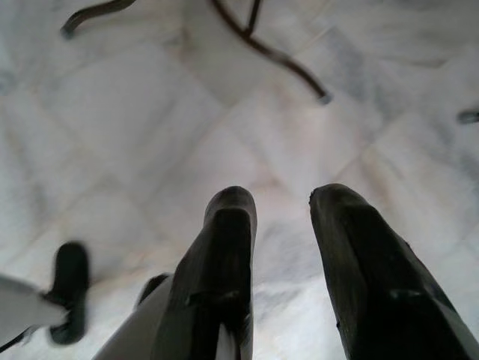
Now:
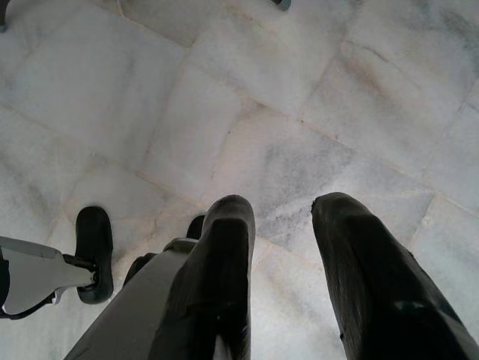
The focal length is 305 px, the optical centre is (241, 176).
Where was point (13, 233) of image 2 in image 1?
[1, 225]
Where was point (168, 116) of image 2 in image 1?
[188, 163]
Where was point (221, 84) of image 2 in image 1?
[247, 150]
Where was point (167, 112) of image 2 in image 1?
[188, 159]
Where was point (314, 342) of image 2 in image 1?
out of view
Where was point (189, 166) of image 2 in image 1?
[192, 216]
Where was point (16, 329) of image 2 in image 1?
out of view
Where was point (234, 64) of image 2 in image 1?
[264, 136]
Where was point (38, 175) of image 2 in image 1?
[47, 177]
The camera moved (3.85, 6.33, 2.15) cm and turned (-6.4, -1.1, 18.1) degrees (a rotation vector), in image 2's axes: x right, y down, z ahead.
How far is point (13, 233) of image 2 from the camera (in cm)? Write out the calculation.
In image 1: (1, 225)
Lens distortion: small
Corrected for the turn = (1, 225) rotated by (6.4, 1.1, -18.1) degrees = (37, 259)
Shift in y = 259 - 233 = 26 px
Pixels from centre = 259 - 176 = 83 px
Depth = (focal length * move down - pixels from centre * move ahead) / shift = (305 * 6.33 - 83 * 2.15) / 26 = (1930.65 - 178.45) / 26 = 1752.2 / 26 = 67.4 cm
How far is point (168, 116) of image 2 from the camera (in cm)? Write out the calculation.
In image 1: (188, 163)
Lens distortion: small
Corrected for the turn = (188, 163) rotated by (6.4, 1.1, -18.1) degrees = (187, 146)
Shift in y = 146 - 116 = 30 px
Pixels from centre = 146 - 176 = -30 px
Depth = (focal length * move down - pixels from centre * move ahead) / shift = (305 * 6.33 - (-30) * 2.15) / 30 = (1930.65 - (-64.5)) / 30 = 1995.15 / 30 = 66.5 cm
